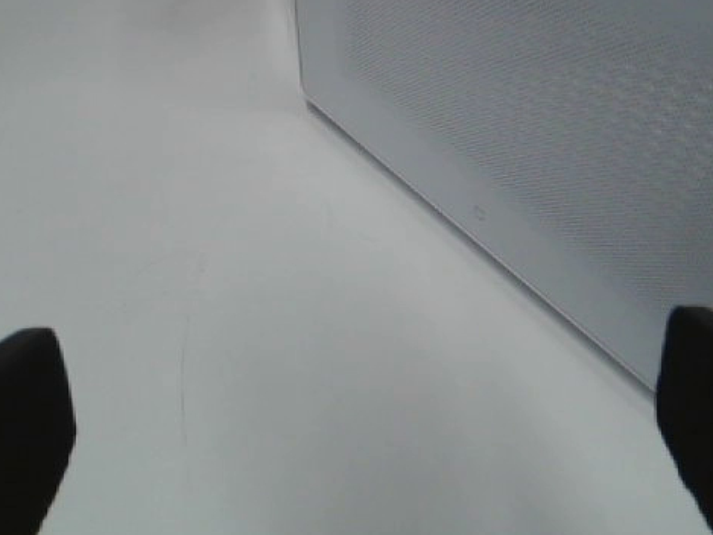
Of the two, pixel 624,177 and pixel 437,56, the farther is pixel 437,56.
From the camera's viewpoint, the farther of pixel 0,126 and pixel 663,139 is pixel 0,126.
In this image, the depth of pixel 576,274 is roughly 391 millimeters.
Taking depth into account, pixel 0,126 and pixel 663,139 are 442 millimeters apart.
